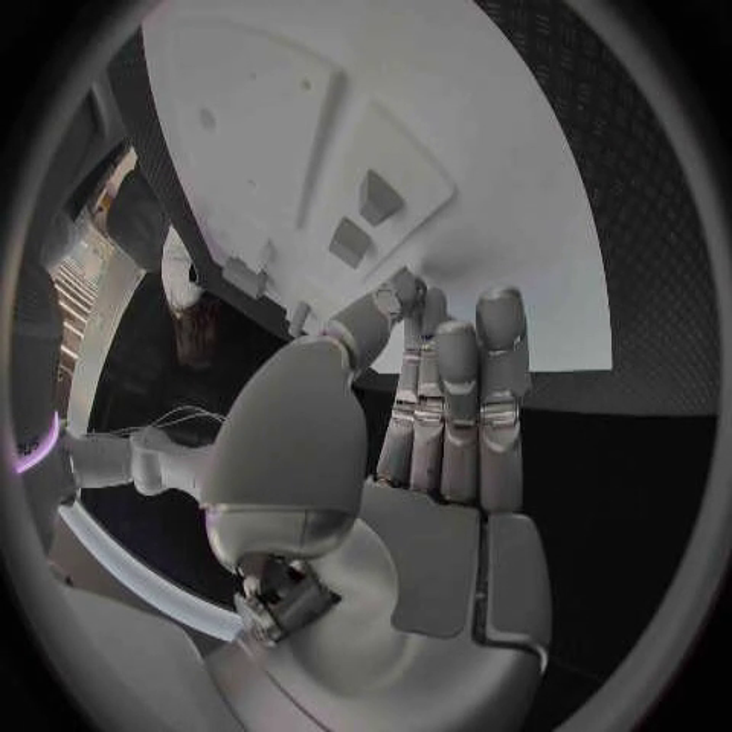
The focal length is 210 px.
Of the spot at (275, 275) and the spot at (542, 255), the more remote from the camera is the spot at (275, 275).
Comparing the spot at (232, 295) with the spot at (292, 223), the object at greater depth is the spot at (232, 295).
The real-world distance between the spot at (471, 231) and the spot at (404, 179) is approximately 4.2 centimetres.
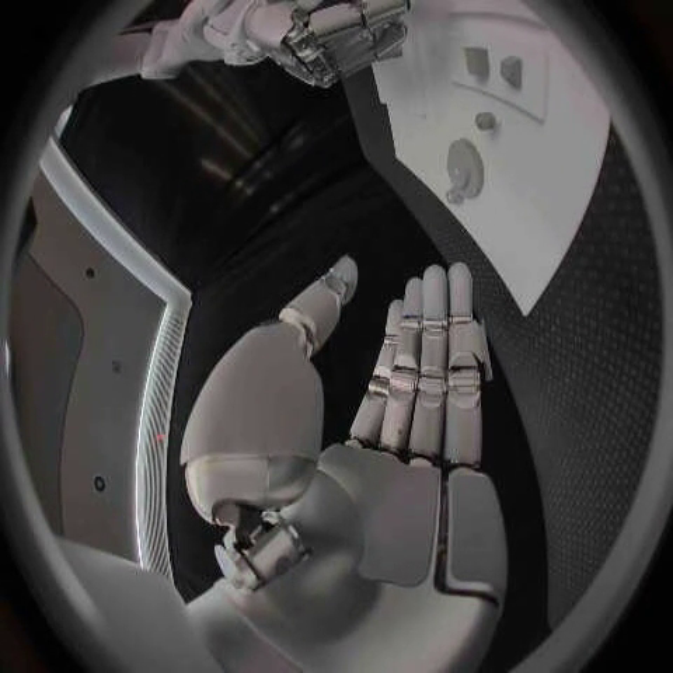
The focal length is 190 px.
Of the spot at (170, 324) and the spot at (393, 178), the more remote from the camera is the spot at (170, 324).
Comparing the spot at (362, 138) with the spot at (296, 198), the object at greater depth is the spot at (296, 198).
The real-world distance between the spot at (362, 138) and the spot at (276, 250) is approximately 79.1 centimetres.
